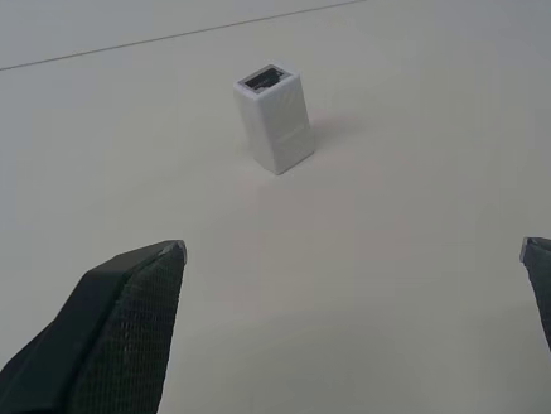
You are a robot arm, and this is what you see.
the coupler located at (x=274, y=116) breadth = 0.025 meters
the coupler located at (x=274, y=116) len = 0.040 meters
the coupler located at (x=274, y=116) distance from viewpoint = 0.183 meters
